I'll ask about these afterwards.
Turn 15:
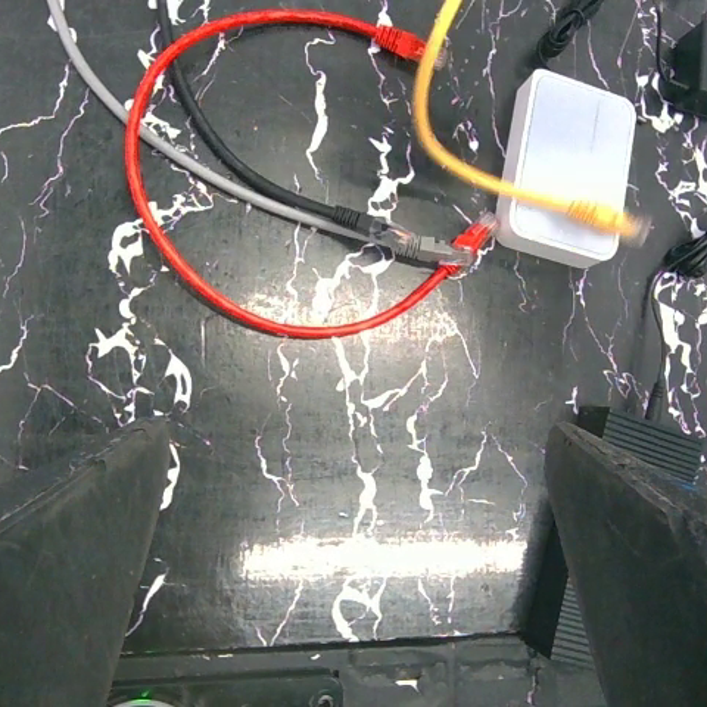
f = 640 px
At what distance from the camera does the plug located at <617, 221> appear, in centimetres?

The depth is 37 centimeters.

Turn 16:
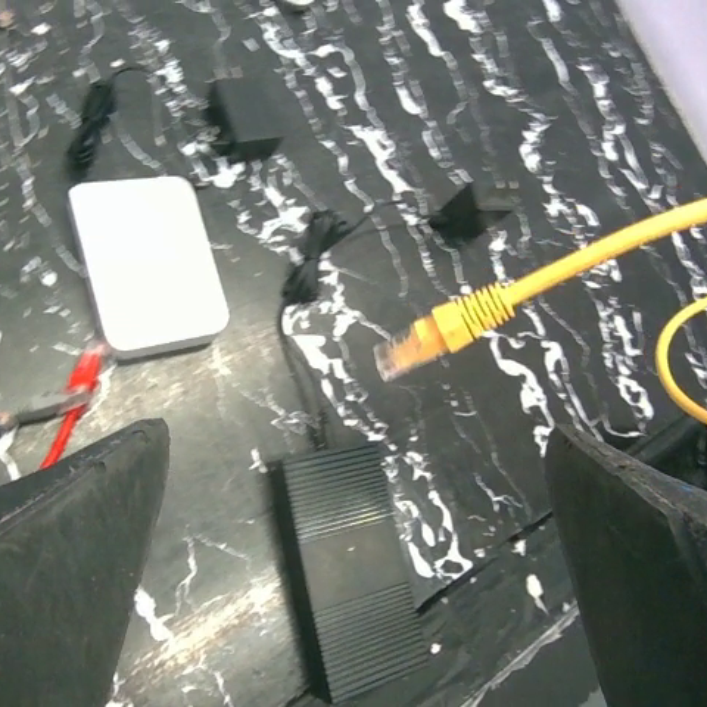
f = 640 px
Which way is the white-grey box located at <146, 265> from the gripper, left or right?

Left, no doubt.

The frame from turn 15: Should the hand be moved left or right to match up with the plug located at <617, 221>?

Easy: right.

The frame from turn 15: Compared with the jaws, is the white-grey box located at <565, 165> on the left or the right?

Right, as far as I can tell.

